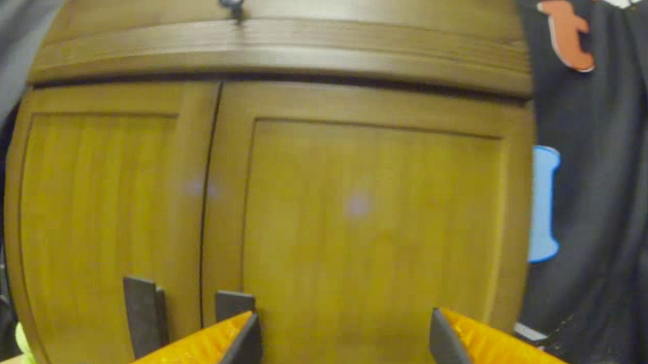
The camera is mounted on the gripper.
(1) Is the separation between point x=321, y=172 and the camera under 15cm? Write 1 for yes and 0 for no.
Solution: 0
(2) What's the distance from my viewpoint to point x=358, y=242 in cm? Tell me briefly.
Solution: It's 25.2cm away.
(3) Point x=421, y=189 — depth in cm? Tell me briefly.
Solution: Approximately 25.4cm.
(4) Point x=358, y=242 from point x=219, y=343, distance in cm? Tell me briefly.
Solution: It comes to 14.7cm.
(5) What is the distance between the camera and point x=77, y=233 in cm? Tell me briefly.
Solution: That's 26.4cm.
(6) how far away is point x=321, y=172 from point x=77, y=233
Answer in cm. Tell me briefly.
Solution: Somewhere around 25.8cm.
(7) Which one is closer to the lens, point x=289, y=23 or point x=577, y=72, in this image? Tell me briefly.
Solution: Pretty sure it's point x=289, y=23.
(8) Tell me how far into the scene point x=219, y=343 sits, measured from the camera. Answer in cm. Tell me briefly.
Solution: 12.8cm, roughly.
